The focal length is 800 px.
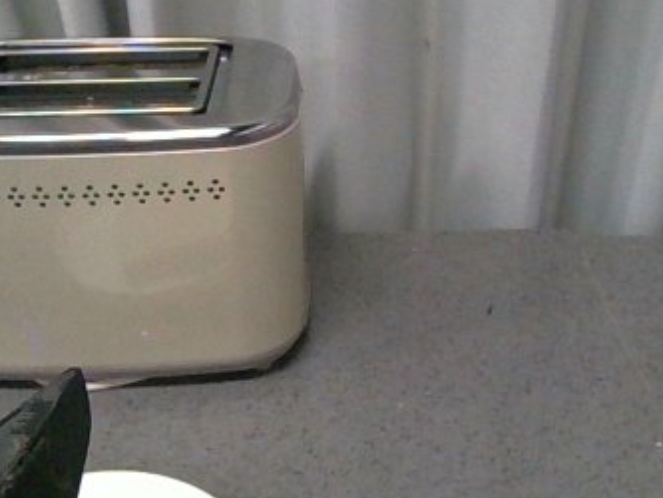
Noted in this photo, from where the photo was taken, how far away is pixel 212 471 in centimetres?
46.2

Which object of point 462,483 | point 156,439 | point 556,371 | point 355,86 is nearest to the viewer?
point 462,483

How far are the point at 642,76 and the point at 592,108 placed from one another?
0.163 ft

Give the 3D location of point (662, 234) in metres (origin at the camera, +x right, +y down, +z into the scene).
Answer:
(0.293, -0.014, 0.701)

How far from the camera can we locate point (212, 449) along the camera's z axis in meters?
0.47

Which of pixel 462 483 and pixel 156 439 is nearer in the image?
pixel 462 483

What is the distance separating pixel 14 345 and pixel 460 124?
39.0cm

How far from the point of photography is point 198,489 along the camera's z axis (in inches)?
16.75

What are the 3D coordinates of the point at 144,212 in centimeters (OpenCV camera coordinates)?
(-10.3, -2.1, 43.6)

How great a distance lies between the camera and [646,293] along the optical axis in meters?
0.61

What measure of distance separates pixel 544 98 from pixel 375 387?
0.877 feet

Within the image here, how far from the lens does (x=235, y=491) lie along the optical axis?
17.69 inches

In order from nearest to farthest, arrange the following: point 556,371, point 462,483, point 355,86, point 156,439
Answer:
point 462,483 < point 156,439 < point 556,371 < point 355,86

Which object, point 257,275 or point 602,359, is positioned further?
point 602,359

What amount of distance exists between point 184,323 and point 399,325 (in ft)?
0.54

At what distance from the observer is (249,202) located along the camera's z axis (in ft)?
1.45

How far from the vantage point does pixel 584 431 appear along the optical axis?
1.587 ft

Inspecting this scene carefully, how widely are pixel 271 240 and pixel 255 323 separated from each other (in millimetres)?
59

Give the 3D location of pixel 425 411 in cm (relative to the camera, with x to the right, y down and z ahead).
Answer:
(5.8, 10.1, 49.9)

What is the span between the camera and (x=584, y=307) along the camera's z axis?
592 millimetres

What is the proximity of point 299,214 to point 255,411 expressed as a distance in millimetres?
126

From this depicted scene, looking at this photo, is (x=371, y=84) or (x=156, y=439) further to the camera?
(x=371, y=84)

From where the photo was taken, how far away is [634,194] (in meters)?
0.68
